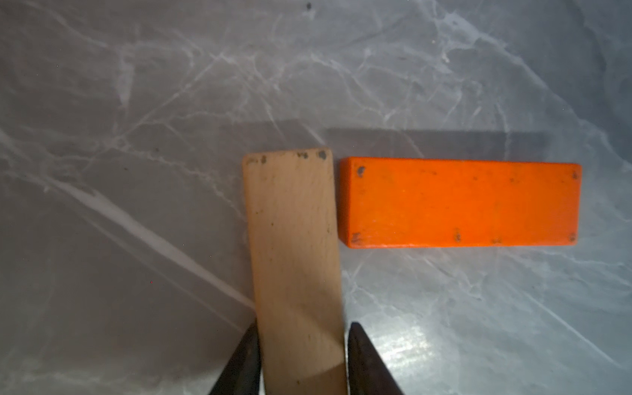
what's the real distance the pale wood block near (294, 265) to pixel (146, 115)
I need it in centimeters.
I'd say 7.0 cm.
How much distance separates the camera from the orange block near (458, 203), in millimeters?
90 mm or so.
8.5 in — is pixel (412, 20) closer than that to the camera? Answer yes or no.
Yes
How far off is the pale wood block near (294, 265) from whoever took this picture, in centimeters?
8.2 cm from the camera.
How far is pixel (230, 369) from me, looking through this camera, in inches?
Close to 2.8 in.
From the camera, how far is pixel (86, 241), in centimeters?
8.5 cm or so.
